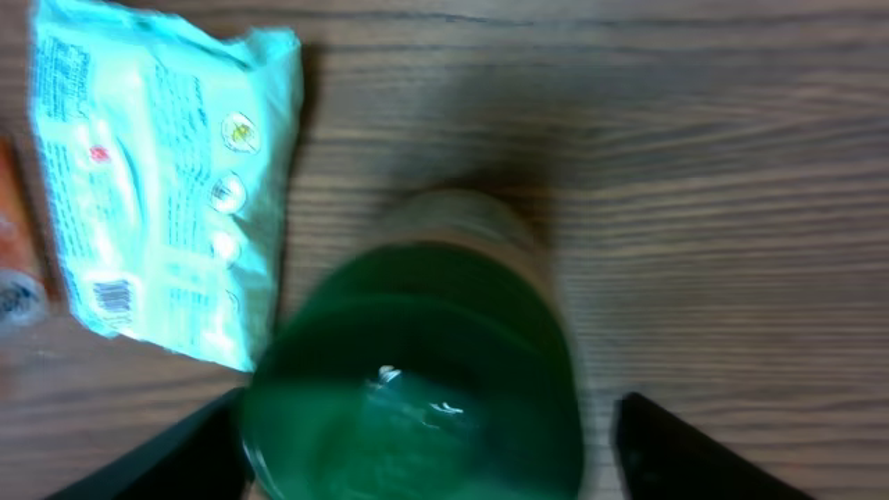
<question>Suppose the orange packet near column 22, row 278 and the pale green crinkled plastic packet near column 164, row 103 swapped positions. From the camera's view, which side of the pale green crinkled plastic packet near column 164, row 103 would the orange packet near column 22, row 278 sit on, left or right?</question>
<answer>right</answer>
<question>Which side edge of the image, left or right, would the pale green crinkled plastic packet near column 164, row 103 reach if pushed sideways along the longest route out?</question>
<answer>right</answer>
<question>To keep a napkin apart from the orange packet near column 22, row 278, which side of the photo, left or right, should it be placed on?</question>
<answer>right</answer>
